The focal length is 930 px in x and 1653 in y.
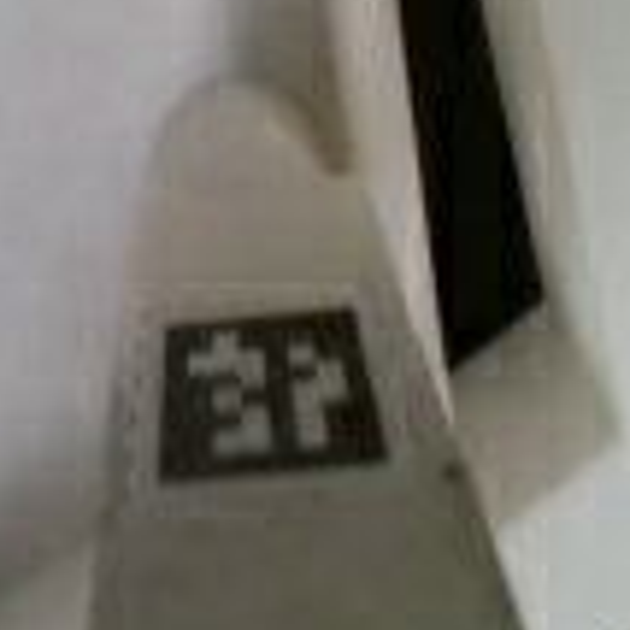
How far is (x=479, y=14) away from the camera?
5.78 inches

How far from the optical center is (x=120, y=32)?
14.1 cm

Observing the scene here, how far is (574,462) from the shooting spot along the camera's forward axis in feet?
0.469

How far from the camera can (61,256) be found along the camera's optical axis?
0.482ft

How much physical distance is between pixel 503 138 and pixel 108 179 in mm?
63

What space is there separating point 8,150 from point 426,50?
6.6 centimetres

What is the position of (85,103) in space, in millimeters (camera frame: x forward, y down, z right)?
(143, -19, -36)

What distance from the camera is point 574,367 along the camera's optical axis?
15.0 centimetres

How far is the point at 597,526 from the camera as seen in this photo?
0.470 ft

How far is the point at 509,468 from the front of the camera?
0.146 m

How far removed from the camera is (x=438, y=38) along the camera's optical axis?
148mm

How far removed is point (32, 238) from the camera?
0.478 feet

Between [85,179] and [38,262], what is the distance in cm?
1.1

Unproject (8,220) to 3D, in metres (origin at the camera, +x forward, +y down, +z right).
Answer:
(0.145, -0.008, -0.049)

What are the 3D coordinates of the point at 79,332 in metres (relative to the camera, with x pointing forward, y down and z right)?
(0.150, 0.002, -0.039)
